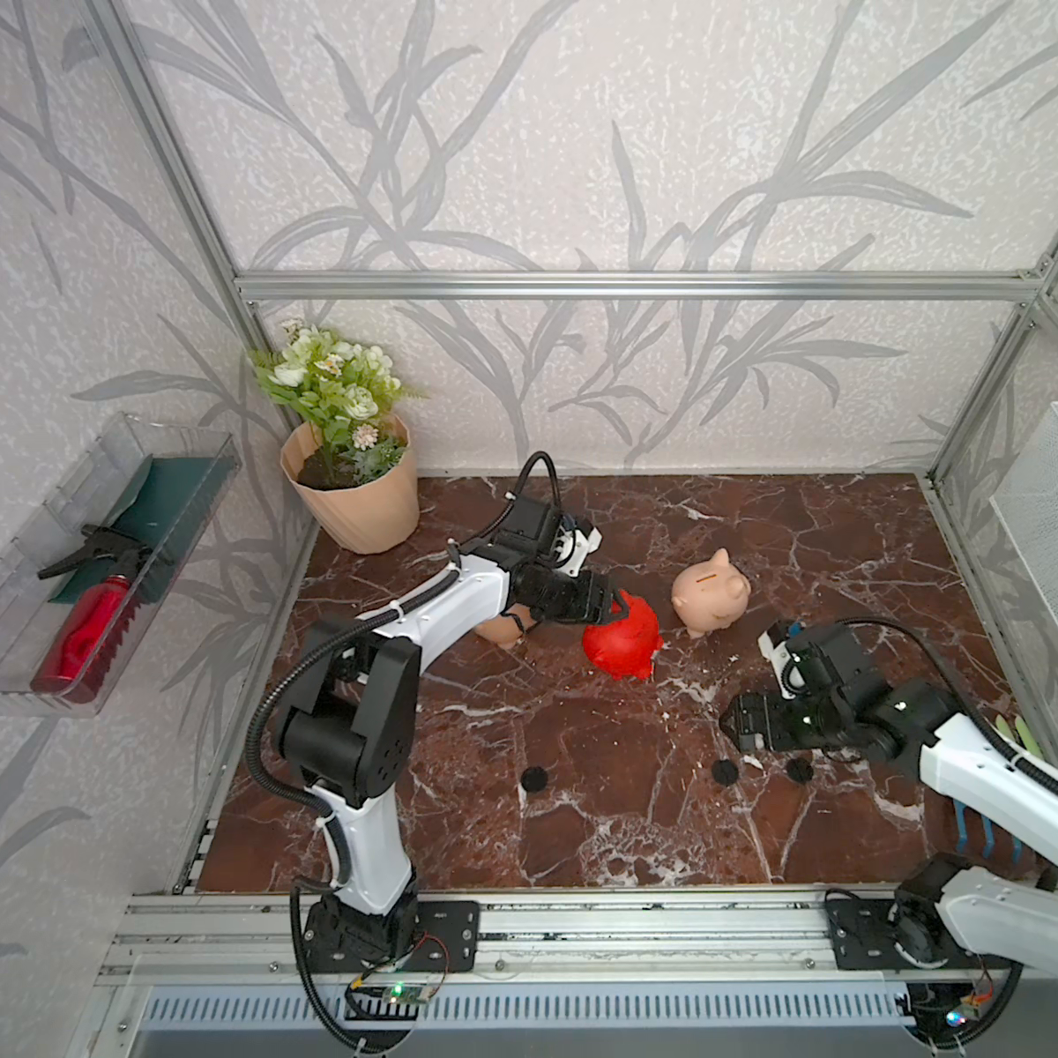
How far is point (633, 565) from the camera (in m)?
1.10
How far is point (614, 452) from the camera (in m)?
1.24
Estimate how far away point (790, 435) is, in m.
1.22
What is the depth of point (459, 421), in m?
1.18
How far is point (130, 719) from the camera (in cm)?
78.7
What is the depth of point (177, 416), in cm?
86.8
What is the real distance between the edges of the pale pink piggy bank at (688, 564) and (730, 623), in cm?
10.7
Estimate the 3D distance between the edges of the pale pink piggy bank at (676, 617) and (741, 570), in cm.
12.0
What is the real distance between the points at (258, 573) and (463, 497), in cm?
36.2
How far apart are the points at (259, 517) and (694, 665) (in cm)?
74.7
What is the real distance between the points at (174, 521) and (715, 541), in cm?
79.0
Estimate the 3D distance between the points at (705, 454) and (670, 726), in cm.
54.6
